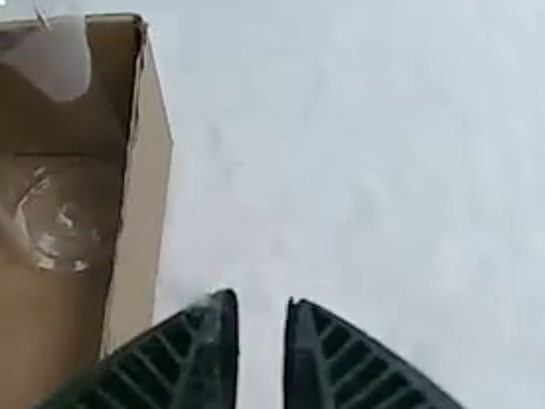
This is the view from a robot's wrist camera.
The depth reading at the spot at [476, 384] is 24.7 cm.
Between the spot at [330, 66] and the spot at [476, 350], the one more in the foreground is the spot at [476, 350].
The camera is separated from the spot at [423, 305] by 26.6 cm.
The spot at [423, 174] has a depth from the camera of 30.7 cm.
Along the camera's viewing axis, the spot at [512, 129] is 32.3 cm out.
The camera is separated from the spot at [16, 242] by 29.6 cm.
